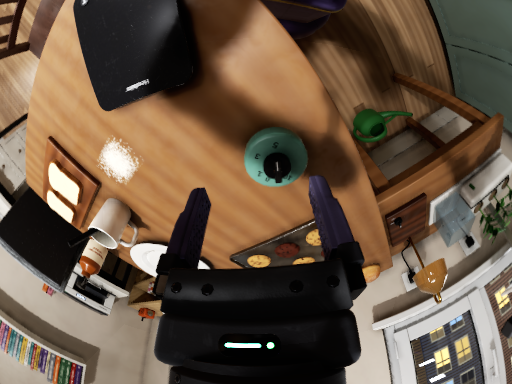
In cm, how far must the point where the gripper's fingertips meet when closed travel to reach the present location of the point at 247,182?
21.7

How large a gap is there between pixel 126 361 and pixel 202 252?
178.0 cm

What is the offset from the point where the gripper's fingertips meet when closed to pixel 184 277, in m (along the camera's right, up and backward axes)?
(-0.029, -0.034, 0.063)

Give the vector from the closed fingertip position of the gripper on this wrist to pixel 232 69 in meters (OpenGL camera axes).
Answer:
(-0.032, 0.159, -0.090)

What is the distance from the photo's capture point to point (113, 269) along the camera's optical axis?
1.407 meters

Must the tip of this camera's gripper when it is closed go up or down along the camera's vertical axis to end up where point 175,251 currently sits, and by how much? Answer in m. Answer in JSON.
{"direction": "down", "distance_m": 0.030}

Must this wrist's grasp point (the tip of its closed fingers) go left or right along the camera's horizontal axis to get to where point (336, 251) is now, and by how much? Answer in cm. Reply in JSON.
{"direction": "right", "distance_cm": 3.6}

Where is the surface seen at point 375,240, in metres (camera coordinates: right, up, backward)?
(0.347, -0.141, -0.483)

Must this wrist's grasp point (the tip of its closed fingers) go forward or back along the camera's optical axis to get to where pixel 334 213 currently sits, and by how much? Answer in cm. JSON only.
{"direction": "back", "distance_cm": 3.6}

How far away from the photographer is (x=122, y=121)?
10.16 inches

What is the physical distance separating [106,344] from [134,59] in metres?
2.052

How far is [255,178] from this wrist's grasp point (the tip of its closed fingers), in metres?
0.173

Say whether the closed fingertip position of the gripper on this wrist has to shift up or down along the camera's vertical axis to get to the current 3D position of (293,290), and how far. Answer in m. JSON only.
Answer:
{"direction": "down", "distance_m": 0.034}

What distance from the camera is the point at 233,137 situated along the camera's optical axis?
28.8 cm

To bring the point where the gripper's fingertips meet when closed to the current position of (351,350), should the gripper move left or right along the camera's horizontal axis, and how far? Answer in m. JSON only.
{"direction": "right", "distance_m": 0.027}

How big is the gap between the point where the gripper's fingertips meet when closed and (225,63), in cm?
19.0

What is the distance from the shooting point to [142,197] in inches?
14.62

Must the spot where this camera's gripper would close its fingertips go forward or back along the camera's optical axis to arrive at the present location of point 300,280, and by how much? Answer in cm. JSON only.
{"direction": "back", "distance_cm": 6.9}

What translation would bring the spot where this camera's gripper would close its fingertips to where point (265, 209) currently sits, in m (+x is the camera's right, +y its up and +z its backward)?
(0.018, -0.036, -0.261)

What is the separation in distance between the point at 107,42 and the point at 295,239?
0.534m
